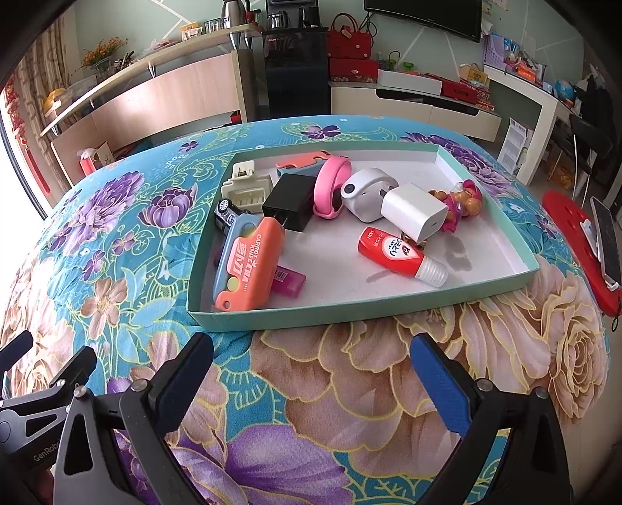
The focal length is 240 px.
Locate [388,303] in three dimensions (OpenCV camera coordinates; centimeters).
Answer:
(4.9, 2.3, 14.3)

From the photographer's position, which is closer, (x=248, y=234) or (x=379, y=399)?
(x=379, y=399)

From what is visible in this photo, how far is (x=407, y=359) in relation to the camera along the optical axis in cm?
14.0

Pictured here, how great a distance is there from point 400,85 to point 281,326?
4.999ft

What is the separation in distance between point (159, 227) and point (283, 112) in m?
1.168

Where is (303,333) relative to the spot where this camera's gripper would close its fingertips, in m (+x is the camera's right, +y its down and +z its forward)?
(-0.006, 0.009, 0.030)

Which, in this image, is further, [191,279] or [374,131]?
[374,131]

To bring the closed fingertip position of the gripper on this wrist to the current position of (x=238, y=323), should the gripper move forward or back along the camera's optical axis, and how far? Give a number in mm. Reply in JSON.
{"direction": "forward", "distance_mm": 19}

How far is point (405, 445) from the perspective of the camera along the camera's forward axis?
0.346 ft

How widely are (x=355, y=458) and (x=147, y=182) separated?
1.433ft

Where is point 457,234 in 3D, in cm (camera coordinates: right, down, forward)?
(14.7, -3.2, 20.3)

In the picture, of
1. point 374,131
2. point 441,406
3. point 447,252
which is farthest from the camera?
point 374,131

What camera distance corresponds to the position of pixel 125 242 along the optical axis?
0.229 m

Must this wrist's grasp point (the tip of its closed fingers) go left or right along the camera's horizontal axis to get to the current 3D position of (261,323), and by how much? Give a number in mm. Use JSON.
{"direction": "left", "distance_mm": 33}

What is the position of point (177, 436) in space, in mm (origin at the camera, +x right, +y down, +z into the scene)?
(-89, 114, 111)

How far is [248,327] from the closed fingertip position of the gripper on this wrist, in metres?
0.050

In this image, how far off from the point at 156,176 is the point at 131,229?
0.128m

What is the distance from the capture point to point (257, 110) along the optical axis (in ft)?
3.866

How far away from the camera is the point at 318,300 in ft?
0.566

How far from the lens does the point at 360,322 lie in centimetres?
16.1

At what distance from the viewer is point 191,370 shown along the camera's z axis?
82mm

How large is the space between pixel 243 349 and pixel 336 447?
0.296ft

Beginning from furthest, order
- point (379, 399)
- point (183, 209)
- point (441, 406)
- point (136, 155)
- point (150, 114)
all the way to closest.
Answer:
point (150, 114)
point (136, 155)
point (183, 209)
point (379, 399)
point (441, 406)

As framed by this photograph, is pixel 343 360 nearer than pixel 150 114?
Yes

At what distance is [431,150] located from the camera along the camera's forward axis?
283mm

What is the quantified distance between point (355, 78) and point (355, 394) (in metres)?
1.576

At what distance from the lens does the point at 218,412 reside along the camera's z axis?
0.125 m
